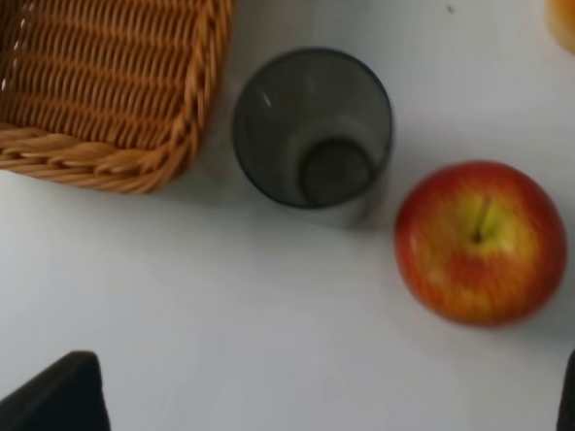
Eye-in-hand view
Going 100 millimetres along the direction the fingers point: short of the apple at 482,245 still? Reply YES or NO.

YES.

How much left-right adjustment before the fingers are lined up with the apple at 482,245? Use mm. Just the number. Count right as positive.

73

